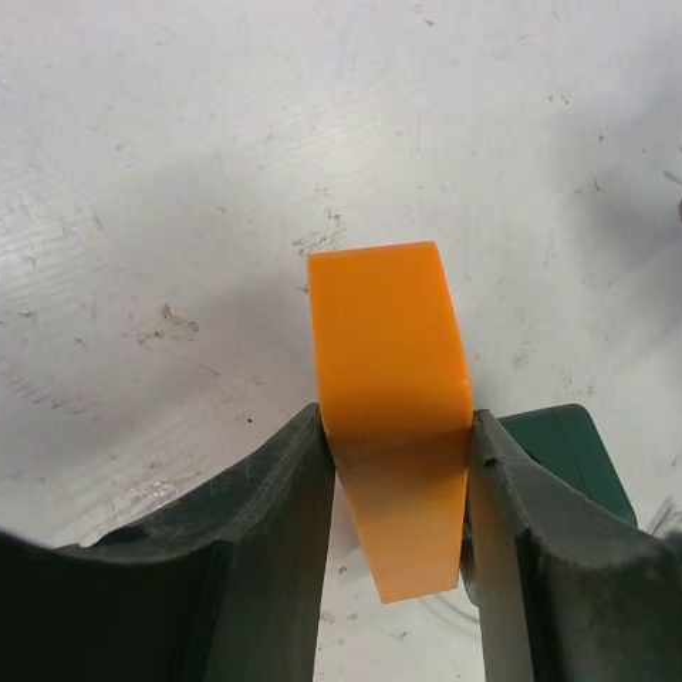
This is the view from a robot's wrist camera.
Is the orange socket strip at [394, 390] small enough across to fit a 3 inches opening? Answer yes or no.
Yes

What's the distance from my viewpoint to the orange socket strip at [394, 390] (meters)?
Estimated at 0.12 meters.

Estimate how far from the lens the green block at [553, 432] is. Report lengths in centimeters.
23 centimeters.

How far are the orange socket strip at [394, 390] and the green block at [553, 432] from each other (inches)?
I get 5 inches.

